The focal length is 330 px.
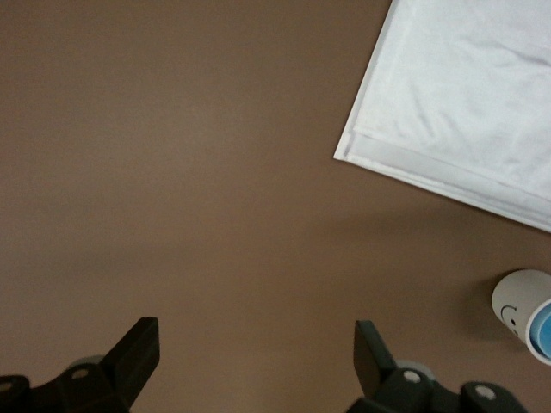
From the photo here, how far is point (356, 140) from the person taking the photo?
17.28 inches

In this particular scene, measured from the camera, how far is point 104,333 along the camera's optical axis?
21.02 inches

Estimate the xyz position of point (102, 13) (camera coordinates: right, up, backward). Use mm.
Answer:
(-231, 260, -436)

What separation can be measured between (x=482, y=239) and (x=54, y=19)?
650 mm

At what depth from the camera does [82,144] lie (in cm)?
47.4

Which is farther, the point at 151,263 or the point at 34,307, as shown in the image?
the point at 34,307

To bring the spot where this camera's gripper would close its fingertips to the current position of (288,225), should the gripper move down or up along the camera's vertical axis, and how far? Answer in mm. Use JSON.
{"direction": "up", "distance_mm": 40}

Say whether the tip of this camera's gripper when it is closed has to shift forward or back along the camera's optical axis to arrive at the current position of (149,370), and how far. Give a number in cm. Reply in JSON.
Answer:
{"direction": "back", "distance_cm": 2.0}

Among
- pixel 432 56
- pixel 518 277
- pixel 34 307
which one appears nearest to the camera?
pixel 432 56

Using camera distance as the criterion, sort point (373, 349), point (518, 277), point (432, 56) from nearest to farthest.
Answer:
1. point (373, 349)
2. point (432, 56)
3. point (518, 277)

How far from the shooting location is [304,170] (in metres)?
0.455

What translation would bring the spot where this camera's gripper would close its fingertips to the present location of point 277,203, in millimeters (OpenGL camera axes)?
(10, 72, -304)

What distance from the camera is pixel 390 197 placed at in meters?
0.453

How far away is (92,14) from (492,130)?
54.3 cm

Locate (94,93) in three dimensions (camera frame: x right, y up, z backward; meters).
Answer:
(-0.255, 0.162, -0.458)

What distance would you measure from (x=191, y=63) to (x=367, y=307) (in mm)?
420

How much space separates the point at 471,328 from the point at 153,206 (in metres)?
0.495

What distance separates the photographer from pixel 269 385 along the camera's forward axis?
0.528 meters

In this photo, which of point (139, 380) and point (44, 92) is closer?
point (139, 380)

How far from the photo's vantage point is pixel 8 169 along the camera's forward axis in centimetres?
49.1

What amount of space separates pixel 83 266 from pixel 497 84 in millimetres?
631

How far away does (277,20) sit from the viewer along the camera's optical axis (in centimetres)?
42.0

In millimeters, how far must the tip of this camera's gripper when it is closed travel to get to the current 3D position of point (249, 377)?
419

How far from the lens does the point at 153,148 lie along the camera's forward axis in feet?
1.532

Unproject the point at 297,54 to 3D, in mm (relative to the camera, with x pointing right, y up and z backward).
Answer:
(25, 200, -426)

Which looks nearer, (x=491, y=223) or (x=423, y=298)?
(x=491, y=223)

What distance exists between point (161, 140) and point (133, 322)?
0.289m
